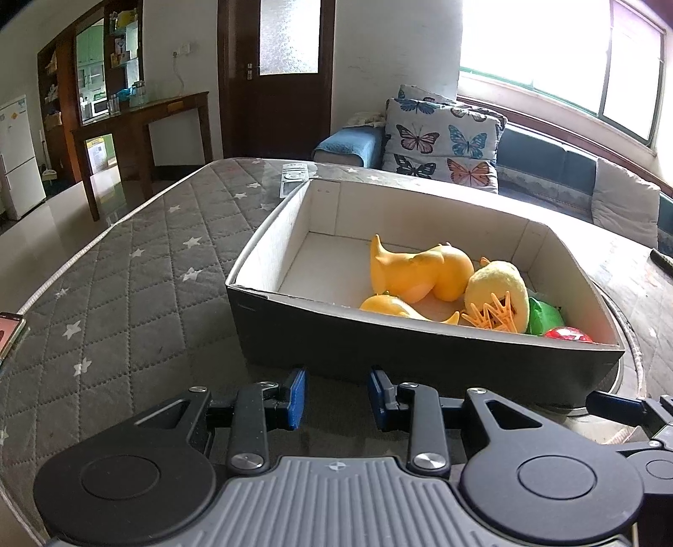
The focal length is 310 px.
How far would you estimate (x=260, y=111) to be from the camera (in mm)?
2032

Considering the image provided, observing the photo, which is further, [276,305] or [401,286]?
[401,286]

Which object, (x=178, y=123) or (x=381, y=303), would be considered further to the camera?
(x=178, y=123)

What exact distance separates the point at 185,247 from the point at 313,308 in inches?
9.59

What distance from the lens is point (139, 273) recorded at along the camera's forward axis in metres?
0.289

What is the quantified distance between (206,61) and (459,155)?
1.849m

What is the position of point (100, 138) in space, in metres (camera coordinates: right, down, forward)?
(-3.046, -1.995, 2.764)

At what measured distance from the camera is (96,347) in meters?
0.209

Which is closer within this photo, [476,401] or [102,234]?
[476,401]

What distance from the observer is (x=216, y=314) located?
9.87 inches

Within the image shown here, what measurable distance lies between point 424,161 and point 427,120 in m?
0.227

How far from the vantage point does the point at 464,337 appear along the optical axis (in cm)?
15.4

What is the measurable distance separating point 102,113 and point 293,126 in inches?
119.74

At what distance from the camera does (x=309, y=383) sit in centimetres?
20.6

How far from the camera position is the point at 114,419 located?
0.539 feet

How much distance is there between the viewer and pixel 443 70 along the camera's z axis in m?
1.453

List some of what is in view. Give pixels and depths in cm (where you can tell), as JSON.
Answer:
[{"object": "grey quilted star-patterned table cover", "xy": [125, 286], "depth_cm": 27.2}, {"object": "grey remote control", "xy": [292, 179]}, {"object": "phone", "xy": [10, 336]}]

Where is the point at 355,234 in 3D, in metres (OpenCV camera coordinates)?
(0.018, -0.065, 0.336)
